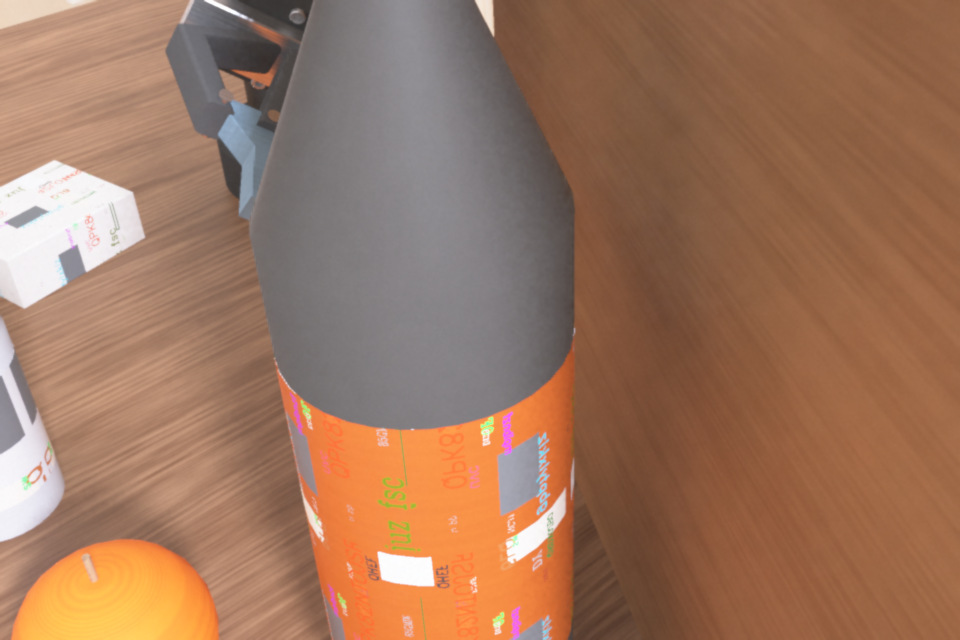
The distance between the lens and the box at (x=60, y=229) is 22.1 inches.
The spot at (x=22, y=576) sits 16.4 inches from the camera.
Seen from the camera, the spot at (x=431, y=561) lies at a depth of 10.9 inches.
Going straight from the spot at (x=281, y=226) to the box at (x=60, y=229) covers 14.4 inches.
The spot at (x=154, y=188) has a depth from the camera of 25.6 inches.
